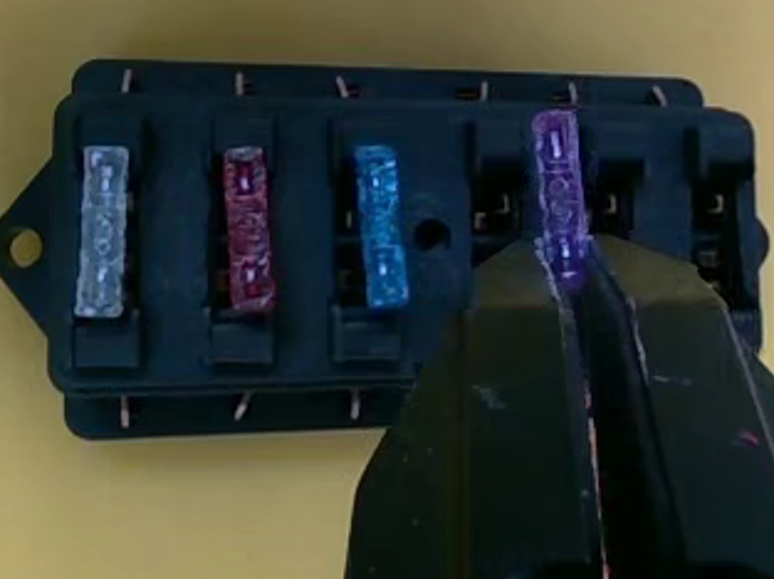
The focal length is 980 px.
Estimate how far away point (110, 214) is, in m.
0.11
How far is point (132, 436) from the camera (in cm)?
12.7
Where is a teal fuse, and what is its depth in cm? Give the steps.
Position in the image: (372, 159)
Opposite edges: (373, 148), (389, 308)
Span in the image = √((389 − 373)² + (308 − 148)²) = 161 px
True span ≈ 2.0 cm
Depth = focal length × true span / span in the image = 980 × 2.0 / 161 = 12.2 cm
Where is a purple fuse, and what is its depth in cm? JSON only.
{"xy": [565, 221], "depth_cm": 11.0}
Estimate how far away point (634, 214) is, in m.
0.13
